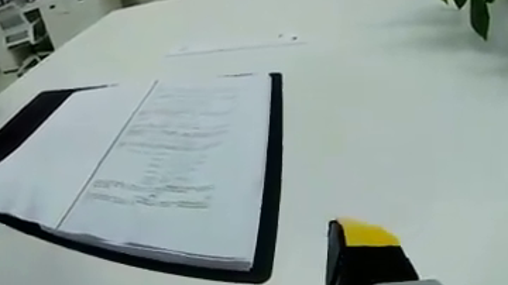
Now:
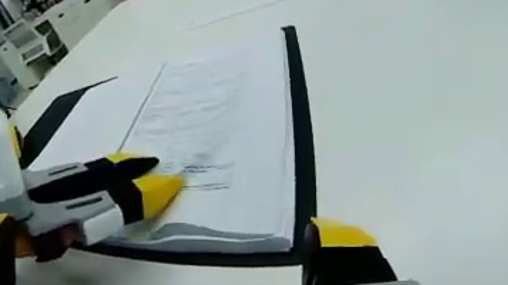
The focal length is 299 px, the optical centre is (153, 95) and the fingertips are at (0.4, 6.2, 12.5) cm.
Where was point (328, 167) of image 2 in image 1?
[292, 205]
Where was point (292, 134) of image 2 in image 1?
[264, 172]
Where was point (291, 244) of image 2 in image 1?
[251, 266]
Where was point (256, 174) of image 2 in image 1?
[229, 200]
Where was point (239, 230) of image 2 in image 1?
[206, 249]
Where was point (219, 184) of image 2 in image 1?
[196, 203]
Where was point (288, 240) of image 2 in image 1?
[249, 262]
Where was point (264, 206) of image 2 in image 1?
[233, 230]
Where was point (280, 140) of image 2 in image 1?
[253, 176]
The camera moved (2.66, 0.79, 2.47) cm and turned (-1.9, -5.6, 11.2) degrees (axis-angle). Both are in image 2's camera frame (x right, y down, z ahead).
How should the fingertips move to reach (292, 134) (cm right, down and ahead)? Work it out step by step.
In image 1: (264, 172)
Lens distortion: large, but it has little effect on this depth
With the camera's turn undone = (264, 172) rotated by (1.9, 5.6, -11.2) degrees = (310, 138)
Parallax in x = 310 - 292 = 18 px
Pixels from centre = 310 - 153 = 157 px
Depth = (focal length * move right - pixels from centre * move ahead) / parallax = (299 * 2.66 - 157 * 2.47) / 18 = (795.34 - 387.79) / 18 = 407.55 / 18 = 22.6 cm
Right of the camera ~ 11.5 cm
Down from the camera ~ 3.2 cm
From the fingertips = (right, down, depth) - fingertips = (11.5, 3.2, 22.6) - (0.4, 6.2, 12.5) = (11.1, -3.0, 10.1) cm
If I closed now, would that point be between the fingertips? no
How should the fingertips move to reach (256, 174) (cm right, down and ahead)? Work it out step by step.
In image 1: (229, 200)
Lens distortion: small
With the camera's turn undone = (229, 200) rotated by (1.9, 5.6, -11.2) degrees = (279, 172)
Parallax in x = 279 - 256 = 23 px
Pixels from centre = 279 - 153 = 126 px
Depth = (focal length * move right - pixels from centre * move ahead) / parallax = (299 * 2.66 - 126 * 2.47) / 23 = (795.34 - 311.22) / 23 = 484.12 / 23 = 21.0 cm
Right of the camera ~ 7.7 cm
Down from the camera ~ 5.9 cm
From the fingertips = (right, down, depth) - fingertips = (7.7, 5.9, 21.0) - (0.4, 6.2, 12.5) = (7.3, -0.3, 8.5) cm
If I closed now, would that point be between the fingertips? no
